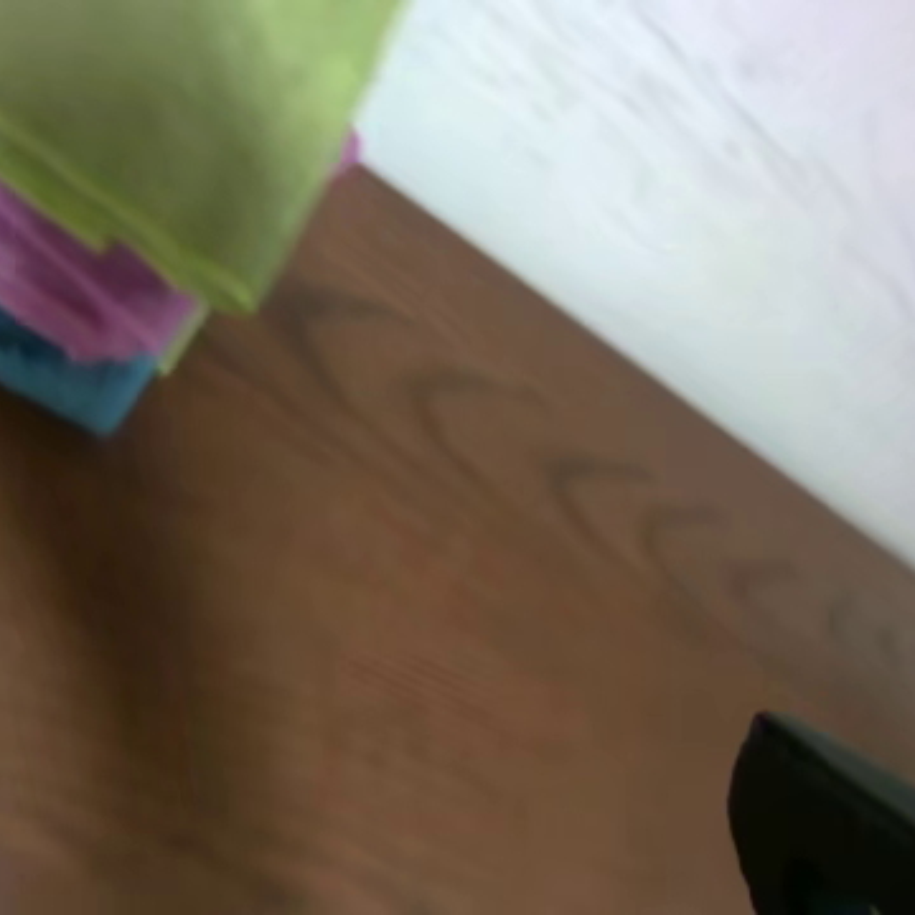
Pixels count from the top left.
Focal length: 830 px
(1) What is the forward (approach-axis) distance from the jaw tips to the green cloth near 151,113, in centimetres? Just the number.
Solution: 16.3
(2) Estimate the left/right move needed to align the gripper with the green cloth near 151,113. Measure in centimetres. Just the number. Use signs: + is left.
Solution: 5.1
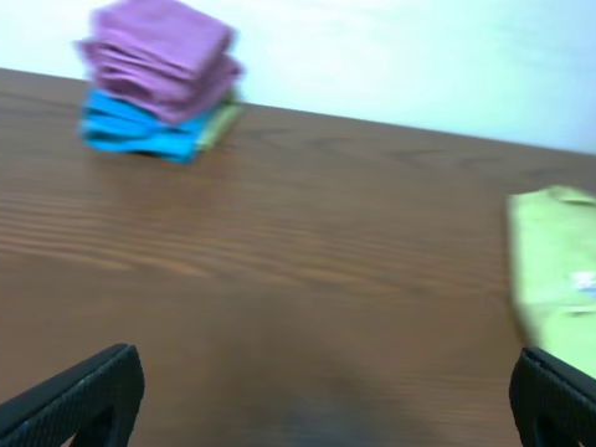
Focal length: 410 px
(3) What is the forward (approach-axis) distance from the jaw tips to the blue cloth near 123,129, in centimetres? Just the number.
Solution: 34.6
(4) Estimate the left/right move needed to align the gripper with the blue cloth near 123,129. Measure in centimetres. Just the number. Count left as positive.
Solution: 20.8
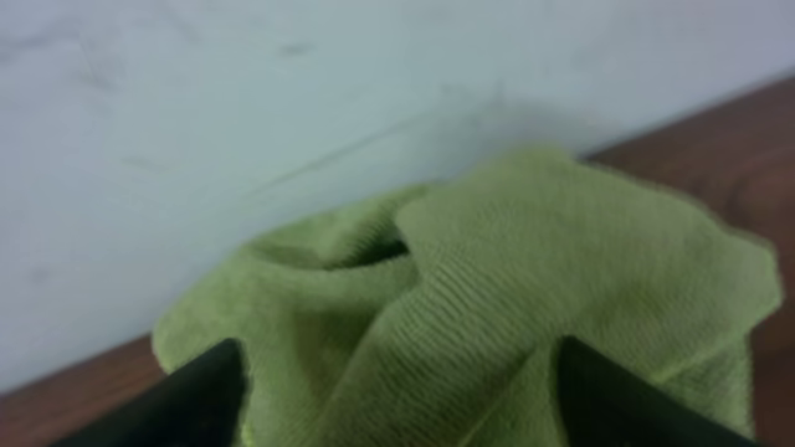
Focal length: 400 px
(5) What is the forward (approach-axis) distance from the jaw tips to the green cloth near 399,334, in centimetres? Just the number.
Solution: 0.9
